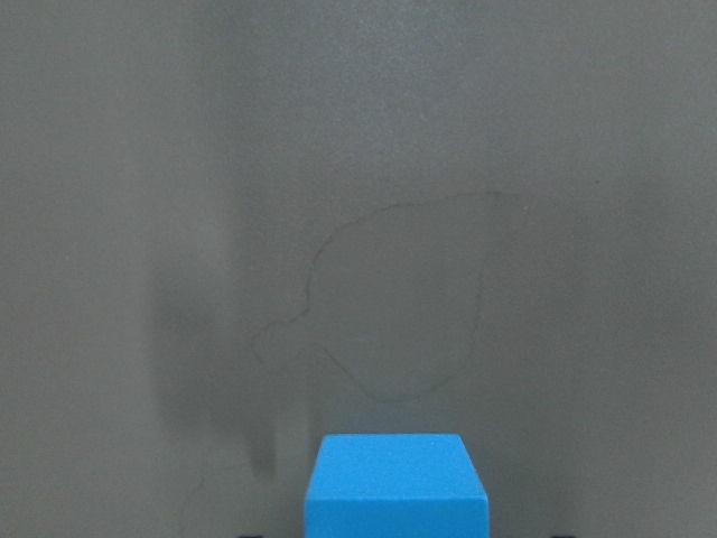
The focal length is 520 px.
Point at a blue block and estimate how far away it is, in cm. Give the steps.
Pixel: (407, 484)
Endpoints: (309, 485), (482, 485)
Size in the image = 482 − 309 = 173 px
Physical size ≈ 4.8 cm
Distance from the camera = focal length × physical size ÷ size in the image = 520 × 4.8 ÷ 173 = 14.4 cm
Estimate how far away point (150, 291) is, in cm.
18.8
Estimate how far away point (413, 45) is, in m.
0.183
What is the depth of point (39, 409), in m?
0.190
